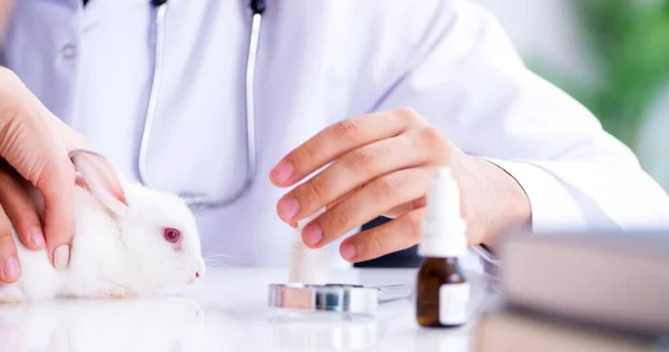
1. Estimate depth: the brown glass dropper bottle.
It's roughly 67.4 cm from the lens.
2. Any idea how wide the brown glass dropper bottle is?
2.3 cm, roughly.
3. Can you tell me whether the stethoscope chest piece or the white bottle cap seen at (443, 218) is the bigger object?
Probably the stethoscope chest piece.
4. Before I go further, how long is the brown glass dropper bottle?
Estimated 8.3 cm.
